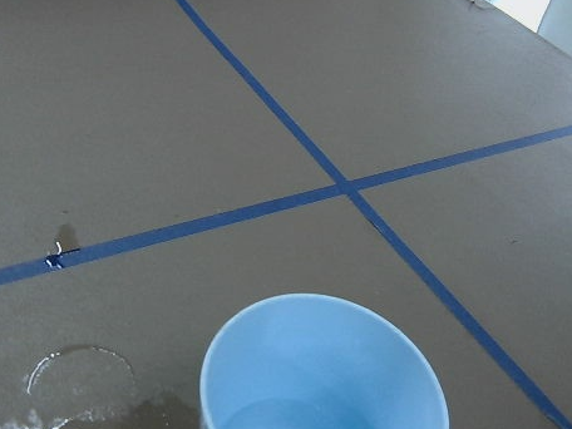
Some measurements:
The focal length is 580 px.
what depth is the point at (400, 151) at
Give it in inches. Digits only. 17.2
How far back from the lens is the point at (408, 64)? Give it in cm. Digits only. 54.5
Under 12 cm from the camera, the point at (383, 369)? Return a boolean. False
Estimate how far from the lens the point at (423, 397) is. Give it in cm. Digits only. 18.7
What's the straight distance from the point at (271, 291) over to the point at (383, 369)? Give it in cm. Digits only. 11.5
